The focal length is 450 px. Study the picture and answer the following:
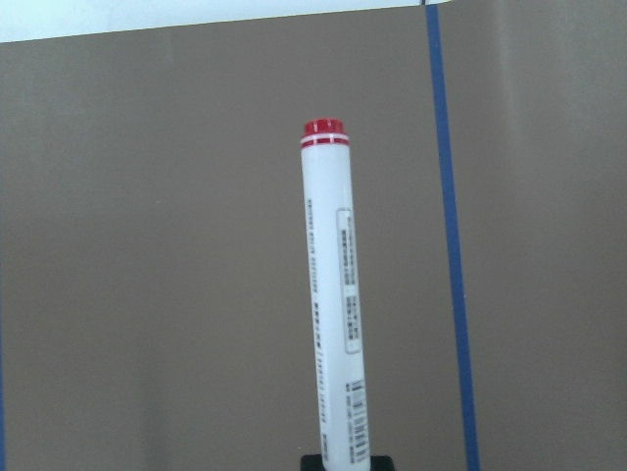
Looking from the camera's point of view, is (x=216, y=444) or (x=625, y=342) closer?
(x=625, y=342)

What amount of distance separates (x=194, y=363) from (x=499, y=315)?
0.263m

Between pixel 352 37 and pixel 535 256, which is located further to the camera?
pixel 352 37

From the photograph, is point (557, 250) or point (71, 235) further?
point (71, 235)

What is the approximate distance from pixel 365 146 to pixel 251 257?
13.8 centimetres

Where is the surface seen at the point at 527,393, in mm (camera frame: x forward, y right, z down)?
(364, 171, 125)

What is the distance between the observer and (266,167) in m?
0.402

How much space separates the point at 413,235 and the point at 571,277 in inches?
5.06

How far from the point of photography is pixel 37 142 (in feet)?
1.415

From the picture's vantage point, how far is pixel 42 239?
0.425 m

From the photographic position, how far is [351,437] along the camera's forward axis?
13.0cm

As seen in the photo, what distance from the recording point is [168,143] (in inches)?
16.30

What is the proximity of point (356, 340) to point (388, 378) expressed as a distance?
267mm

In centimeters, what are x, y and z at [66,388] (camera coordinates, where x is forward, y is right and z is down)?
(41.6, -22.7, 13.8)

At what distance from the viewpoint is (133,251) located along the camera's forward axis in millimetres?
413

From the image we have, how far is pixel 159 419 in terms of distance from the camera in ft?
1.326

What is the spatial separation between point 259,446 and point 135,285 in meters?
0.180

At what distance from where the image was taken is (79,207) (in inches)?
16.62

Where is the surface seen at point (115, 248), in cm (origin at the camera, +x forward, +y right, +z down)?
(41.6, -18.1, 1.0)

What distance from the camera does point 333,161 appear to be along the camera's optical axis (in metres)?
0.131

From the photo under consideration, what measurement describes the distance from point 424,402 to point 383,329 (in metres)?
0.068
